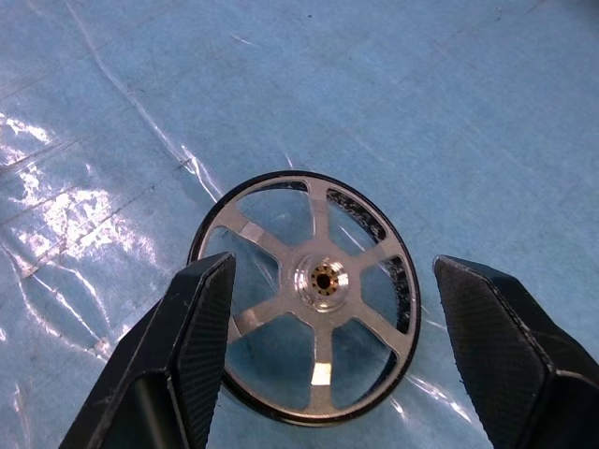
Operator: Camera distance of the spoked rotor at (x=313, y=295), in centimeters? A rough figure will do.
Robot: About 11 cm
Operator: depth of pixel (x=484, y=35)
In centimeters, please. A rough figure will do.
Robot: About 23 cm
Operator: How far back from the lens is pixel (x=418, y=108), in centimeters? A rough figure will do.
Robot: About 20 cm
